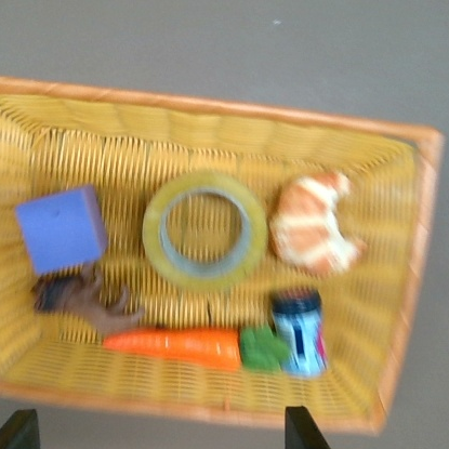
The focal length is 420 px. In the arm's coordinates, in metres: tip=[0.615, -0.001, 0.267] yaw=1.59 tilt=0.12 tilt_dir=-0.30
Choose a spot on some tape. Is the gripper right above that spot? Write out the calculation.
Tape: at (192, 275)
Spot straight below the gripper: (185, 266)
Gap right in the image ≈ 0.006 m
Gap up in the image ≈ -0.006 m
Image right, in the arm's axes = (cos(yaw), sin(yaw)) = (cos(1.59), sin(1.59)) = (-0.019, 1.000)
Image up, in the arm's axes = (-sin(yaw), cos(yaw)) = (-1.000, -0.019)
Move = gap right × image right + gap up × image up = 0.006 × (-0.019, 1.000) + (-0.006) × (-1.000, -0.019) = (0.006, 0.006) m
Target = tip + move = (0.615, -0.001) + (0.006, 0.006) = (0.621, 0.005) m
Distance to move = √(0.006² + 0.006²) = 0.008 m
Lined up (within 0.02 m)? 0.008 < 0.02, so yes
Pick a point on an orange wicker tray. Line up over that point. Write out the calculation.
Orange wicker tray: at (38, 137)
Spot straight below the gripper: (185, 266)
Gap right in the image ≈ -0.138 m
Gap up in the image ≈ 0.122 m
Image right, in the arm's axes = (cos(yaw), sin(yaw)) = (cos(1.59), sin(1.59)) = (-0.019, 1.000)
Image up, in the arm's axes = (-sin(yaw), cos(yaw)) = (-1.000, -0.019)
Move = gap right × image right + gap up × image up = -0.138 × (-0.019, 1.000) + 0.122 × (-1.000, -0.019) = (-0.119, -0.140) m
Target = tip + move = (0.615, -0.001) + (-0.119, -0.140) = (0.496, -0.141) m
Distance to move = √((-0.119)² + (-0.140)²) = 0.184 m
Lined up before moving (within 0.02 m)? 0.184 ≥ 0.02, so no
